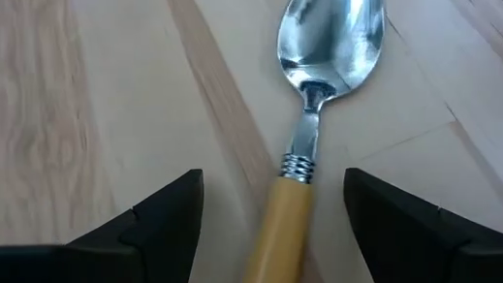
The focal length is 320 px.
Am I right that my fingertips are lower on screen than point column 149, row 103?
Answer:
Yes.
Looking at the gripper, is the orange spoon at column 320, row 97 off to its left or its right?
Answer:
The orange spoon at column 320, row 97 lies to the gripper's right.
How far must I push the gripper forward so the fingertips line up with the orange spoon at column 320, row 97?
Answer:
The gripper's remaining advance to be level with the orange spoon at column 320, row 97 is 1.7cm.
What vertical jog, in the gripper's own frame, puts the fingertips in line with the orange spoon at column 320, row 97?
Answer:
Aligning the fingers with the orange spoon at column 320, row 97, as seen in the wrist camera, takes a vertical move of 2.6cm up.
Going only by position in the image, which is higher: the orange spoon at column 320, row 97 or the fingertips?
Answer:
In the image, the orange spoon at column 320, row 97 appears higher than the fingertips.
